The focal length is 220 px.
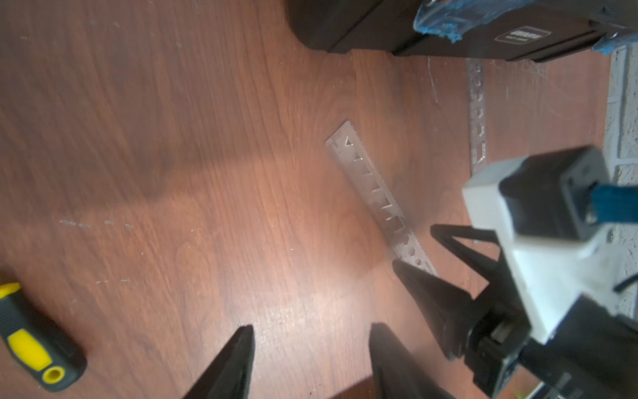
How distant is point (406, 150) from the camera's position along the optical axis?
0.754ft

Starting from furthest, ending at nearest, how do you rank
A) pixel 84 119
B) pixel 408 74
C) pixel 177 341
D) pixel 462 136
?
pixel 462 136
pixel 408 74
pixel 177 341
pixel 84 119

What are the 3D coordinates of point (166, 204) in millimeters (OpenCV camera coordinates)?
(-99, 2, 149)

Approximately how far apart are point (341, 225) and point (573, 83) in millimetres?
469

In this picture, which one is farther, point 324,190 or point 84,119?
point 324,190

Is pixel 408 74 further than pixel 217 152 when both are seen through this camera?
Yes

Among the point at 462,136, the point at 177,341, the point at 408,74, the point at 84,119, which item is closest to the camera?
the point at 84,119

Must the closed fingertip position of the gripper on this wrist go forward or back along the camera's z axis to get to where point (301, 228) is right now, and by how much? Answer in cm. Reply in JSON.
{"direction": "forward", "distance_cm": 9.6}

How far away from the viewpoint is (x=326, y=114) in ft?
0.62

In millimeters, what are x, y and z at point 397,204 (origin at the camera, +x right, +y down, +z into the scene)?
(86, 3, 233)

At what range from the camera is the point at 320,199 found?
0.20 m

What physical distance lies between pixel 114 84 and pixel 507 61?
1.308 ft

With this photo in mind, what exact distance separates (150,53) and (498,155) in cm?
38.2

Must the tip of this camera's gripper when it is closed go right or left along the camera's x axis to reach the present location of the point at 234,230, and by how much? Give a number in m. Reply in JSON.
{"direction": "left", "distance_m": 0.061}

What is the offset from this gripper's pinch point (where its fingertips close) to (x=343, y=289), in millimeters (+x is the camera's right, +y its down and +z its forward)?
(27, 29, 120)

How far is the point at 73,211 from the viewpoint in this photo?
13.0 cm

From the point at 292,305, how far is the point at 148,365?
0.11 m

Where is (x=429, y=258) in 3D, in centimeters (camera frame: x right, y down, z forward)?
(13.4, 6.2, 26.1)

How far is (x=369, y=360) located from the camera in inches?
9.39

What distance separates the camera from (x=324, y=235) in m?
0.20

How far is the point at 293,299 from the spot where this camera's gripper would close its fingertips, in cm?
10.5

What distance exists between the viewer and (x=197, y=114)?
0.495 ft

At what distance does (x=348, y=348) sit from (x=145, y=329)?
17.7cm

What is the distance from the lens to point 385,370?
0.246 ft

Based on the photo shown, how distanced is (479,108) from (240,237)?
305 millimetres

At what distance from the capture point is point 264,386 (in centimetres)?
19.2

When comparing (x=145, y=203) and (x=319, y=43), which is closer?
(x=145, y=203)
